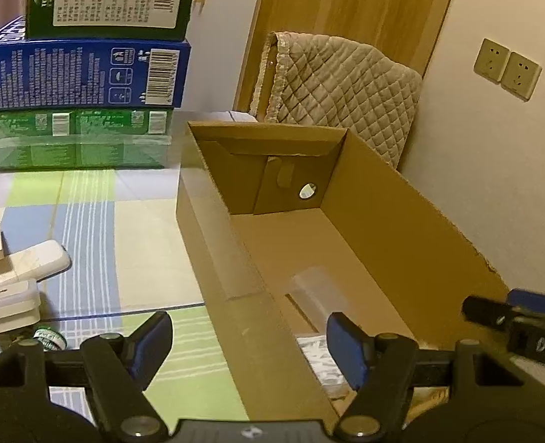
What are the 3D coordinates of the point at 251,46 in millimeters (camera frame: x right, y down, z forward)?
(-37, -338, 669)

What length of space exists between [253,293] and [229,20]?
70.7 centimetres

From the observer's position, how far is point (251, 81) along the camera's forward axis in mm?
715

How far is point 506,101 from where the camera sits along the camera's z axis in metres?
0.691

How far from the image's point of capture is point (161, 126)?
1.559 feet

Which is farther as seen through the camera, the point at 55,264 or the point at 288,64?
the point at 288,64

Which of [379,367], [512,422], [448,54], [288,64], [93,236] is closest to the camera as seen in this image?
[512,422]

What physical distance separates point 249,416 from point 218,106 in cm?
70.2

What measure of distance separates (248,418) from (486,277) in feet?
0.789

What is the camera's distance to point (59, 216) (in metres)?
0.395

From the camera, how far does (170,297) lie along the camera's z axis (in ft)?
1.159

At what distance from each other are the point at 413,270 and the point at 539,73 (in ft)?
1.968

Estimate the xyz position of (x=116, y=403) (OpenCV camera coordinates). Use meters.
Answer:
(-0.031, 0.036, 0.063)

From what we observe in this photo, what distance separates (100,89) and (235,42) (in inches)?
15.50

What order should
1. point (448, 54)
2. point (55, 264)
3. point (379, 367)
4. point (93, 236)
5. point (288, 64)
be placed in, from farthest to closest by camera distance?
point (448, 54) → point (288, 64) → point (93, 236) → point (55, 264) → point (379, 367)

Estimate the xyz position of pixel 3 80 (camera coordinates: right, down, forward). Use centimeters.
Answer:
(-32.5, -17.5, 34.6)

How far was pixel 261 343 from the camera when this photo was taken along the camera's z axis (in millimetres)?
231

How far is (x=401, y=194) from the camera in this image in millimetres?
390

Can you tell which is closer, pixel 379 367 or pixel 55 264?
pixel 379 367

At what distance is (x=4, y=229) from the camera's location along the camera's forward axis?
35.1 centimetres

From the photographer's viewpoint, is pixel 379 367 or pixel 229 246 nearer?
pixel 379 367

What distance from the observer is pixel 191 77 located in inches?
39.53

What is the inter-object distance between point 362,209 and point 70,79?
395 millimetres
